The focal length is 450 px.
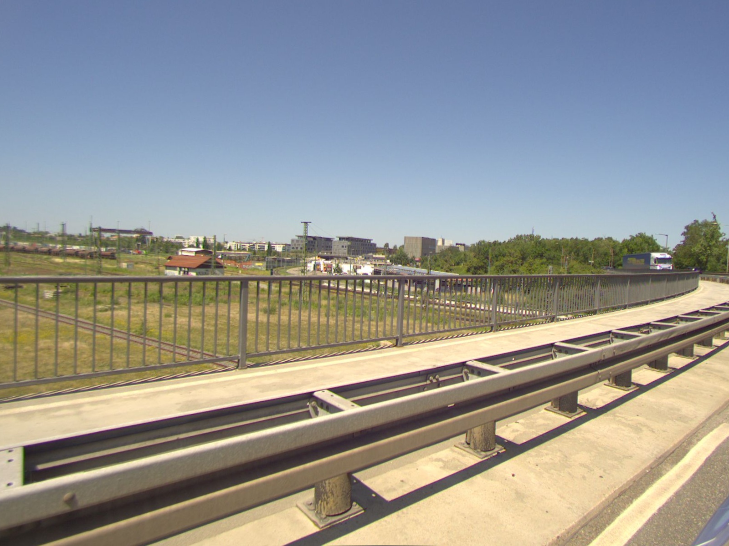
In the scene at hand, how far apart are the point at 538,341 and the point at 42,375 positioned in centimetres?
3652

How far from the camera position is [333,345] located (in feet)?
151

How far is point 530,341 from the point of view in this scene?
280 inches

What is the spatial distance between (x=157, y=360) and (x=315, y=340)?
15955 millimetres

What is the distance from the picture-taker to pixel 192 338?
4790 centimetres

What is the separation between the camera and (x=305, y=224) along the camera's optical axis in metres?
76.6

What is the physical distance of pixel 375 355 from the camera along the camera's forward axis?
1664 inches

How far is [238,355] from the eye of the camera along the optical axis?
41130 mm

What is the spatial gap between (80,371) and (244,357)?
12.1 m

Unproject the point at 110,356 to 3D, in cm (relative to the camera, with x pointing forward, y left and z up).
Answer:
(3867, 2110, -664)

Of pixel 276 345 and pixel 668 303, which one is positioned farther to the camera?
pixel 276 345

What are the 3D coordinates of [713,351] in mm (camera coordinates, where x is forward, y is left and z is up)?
(7015, -5583, -1216)

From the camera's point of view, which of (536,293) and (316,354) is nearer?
(536,293)

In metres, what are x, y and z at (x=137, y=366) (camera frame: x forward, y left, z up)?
(35.82, 17.50, -6.95)

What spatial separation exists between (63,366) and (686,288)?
133ft

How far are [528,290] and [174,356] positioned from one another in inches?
1469

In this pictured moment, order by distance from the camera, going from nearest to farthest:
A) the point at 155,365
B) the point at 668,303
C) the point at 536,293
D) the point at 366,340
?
1. the point at 536,293
2. the point at 668,303
3. the point at 155,365
4. the point at 366,340

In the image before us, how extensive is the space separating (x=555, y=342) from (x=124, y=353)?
4013cm

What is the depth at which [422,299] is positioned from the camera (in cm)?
673

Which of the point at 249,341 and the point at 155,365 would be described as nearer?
the point at 155,365

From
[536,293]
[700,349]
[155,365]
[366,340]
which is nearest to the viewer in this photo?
[700,349]

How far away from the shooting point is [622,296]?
1216 cm

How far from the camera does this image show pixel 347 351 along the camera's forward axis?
1712 inches
